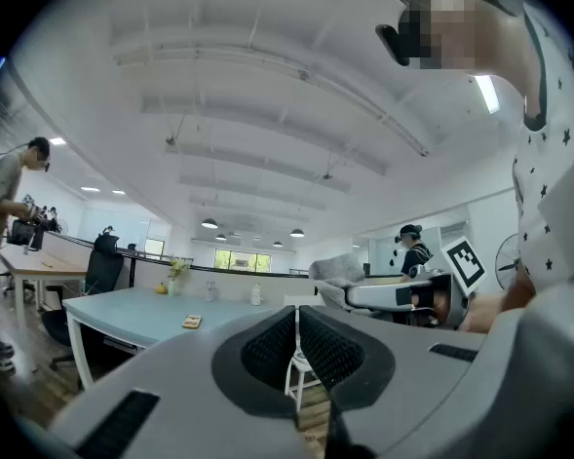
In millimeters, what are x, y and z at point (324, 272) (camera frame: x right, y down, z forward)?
(48, 56, 183)

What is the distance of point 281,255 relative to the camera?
5.969m

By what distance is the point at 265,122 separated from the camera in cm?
236.9

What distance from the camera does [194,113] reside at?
2005 mm

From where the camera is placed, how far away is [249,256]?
5.733 meters

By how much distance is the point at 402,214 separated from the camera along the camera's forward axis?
2.907 m

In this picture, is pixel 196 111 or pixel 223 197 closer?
pixel 196 111

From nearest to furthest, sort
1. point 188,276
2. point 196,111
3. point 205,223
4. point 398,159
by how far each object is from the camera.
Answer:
1. point 188,276
2. point 196,111
3. point 398,159
4. point 205,223

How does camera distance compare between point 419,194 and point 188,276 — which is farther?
point 419,194

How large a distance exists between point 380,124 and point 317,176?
2.395 metres

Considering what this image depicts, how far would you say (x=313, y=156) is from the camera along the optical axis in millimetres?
3315

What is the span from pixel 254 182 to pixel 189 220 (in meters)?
3.233

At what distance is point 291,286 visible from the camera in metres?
1.373

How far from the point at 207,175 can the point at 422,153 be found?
561.1cm

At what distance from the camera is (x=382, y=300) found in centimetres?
13.3

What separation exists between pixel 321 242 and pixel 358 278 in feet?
18.671

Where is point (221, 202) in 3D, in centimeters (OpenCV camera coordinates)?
(-257.2, -108.3, 553.2)

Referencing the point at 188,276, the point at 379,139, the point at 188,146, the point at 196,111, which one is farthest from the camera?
the point at 188,146

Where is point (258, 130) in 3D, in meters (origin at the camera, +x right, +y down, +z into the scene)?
(-0.571, -1.967, 2.594)

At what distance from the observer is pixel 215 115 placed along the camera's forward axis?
211.6 cm

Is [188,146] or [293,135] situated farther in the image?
[188,146]

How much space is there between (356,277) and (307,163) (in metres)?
3.894

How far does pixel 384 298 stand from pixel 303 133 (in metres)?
3.147
